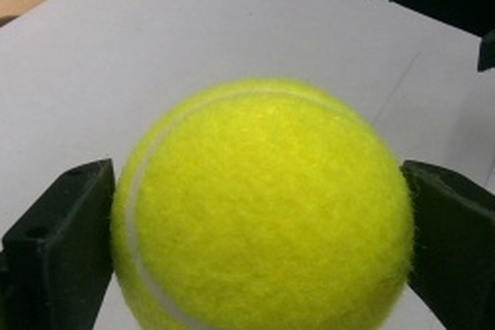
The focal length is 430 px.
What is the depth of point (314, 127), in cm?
8.9
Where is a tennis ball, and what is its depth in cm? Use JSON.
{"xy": [261, 221], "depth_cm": 8.2}
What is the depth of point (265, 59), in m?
0.364
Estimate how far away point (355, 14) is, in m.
0.414
